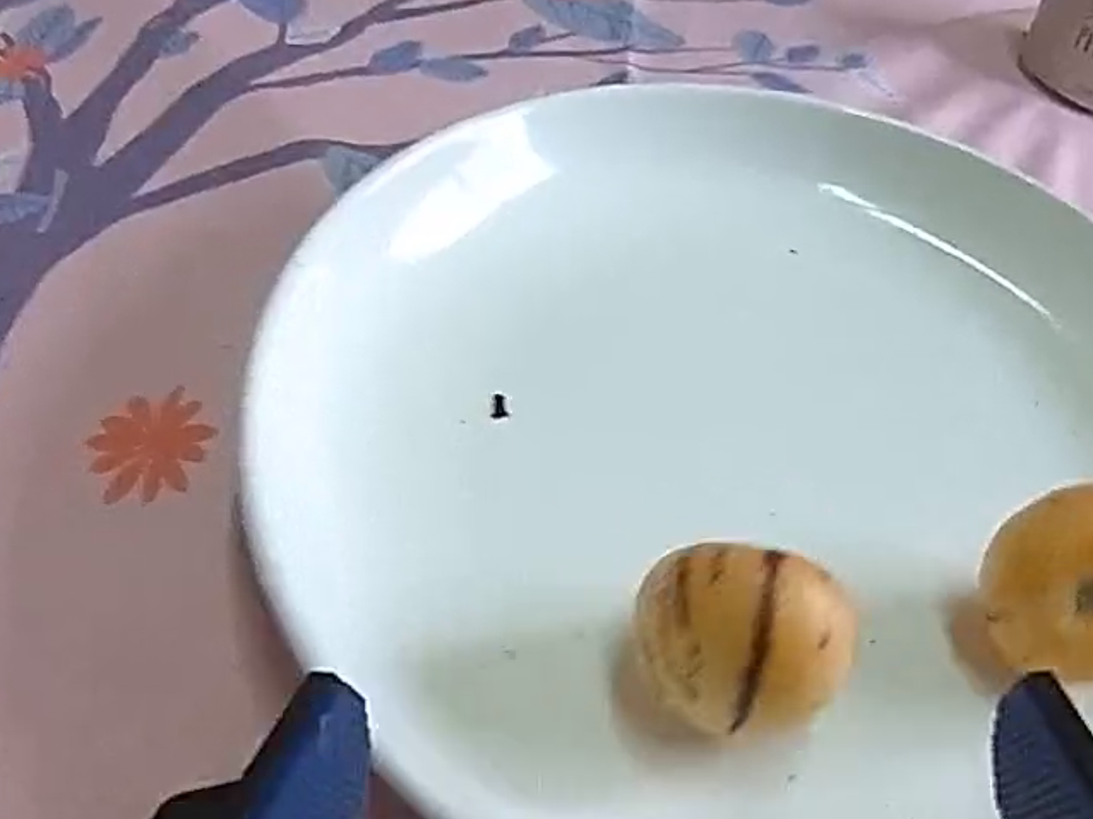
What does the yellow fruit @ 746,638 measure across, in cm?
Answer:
Looks like 4.0 centimeters.
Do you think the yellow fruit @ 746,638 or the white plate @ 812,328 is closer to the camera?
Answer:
The closer one is the yellow fruit.
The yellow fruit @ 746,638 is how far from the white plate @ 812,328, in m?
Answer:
0.127 meters or so.
